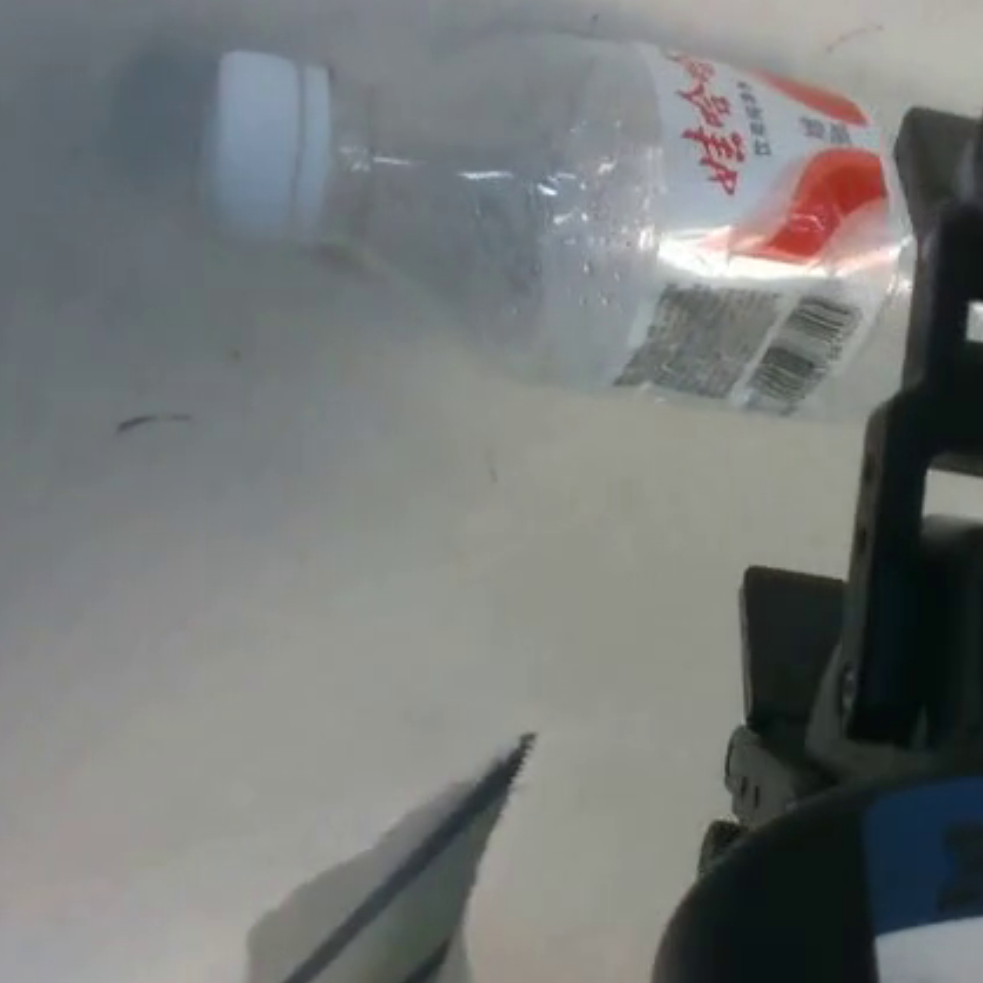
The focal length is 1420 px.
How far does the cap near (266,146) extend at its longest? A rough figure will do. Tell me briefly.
Approximately 3 cm.

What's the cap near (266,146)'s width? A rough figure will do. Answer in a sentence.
I'd estimate 2 cm.

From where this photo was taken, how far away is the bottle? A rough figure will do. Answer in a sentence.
I'd say 25 cm.

